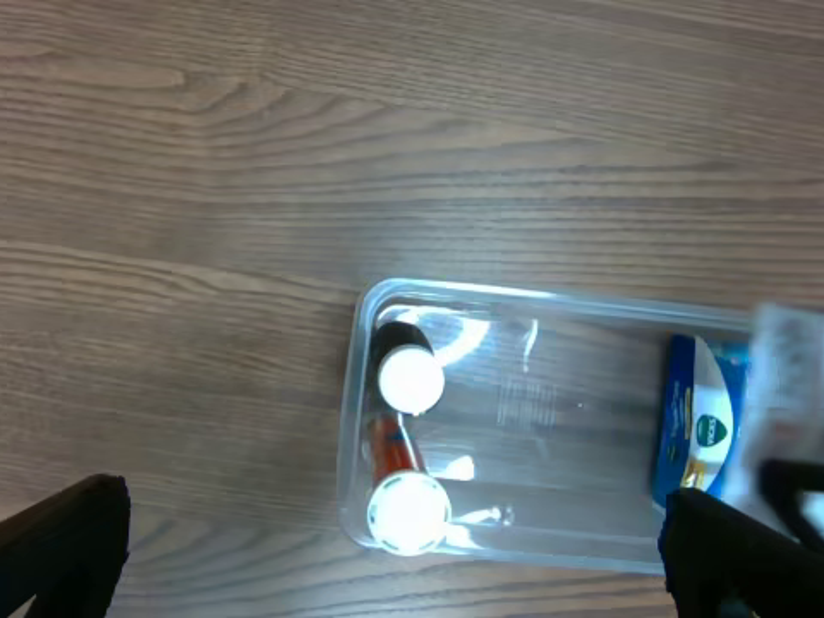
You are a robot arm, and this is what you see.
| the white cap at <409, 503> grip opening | 2.7 cm |
